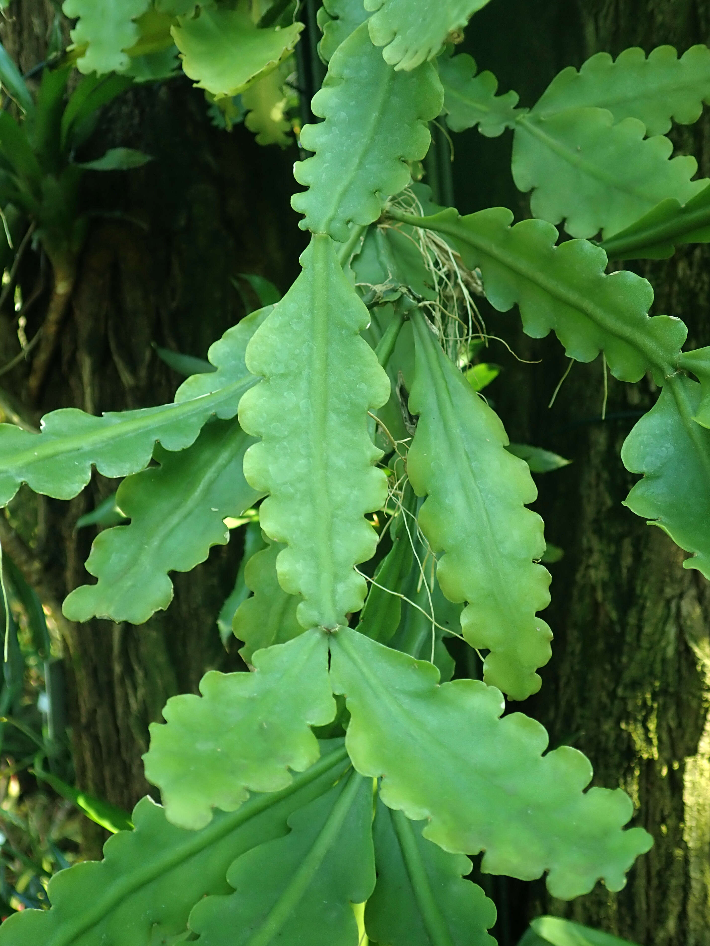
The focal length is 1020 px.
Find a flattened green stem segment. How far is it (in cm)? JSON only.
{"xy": [316, 437], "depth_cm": 49.6}
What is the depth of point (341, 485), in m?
0.490
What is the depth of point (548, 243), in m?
0.545
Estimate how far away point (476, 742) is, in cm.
45.9
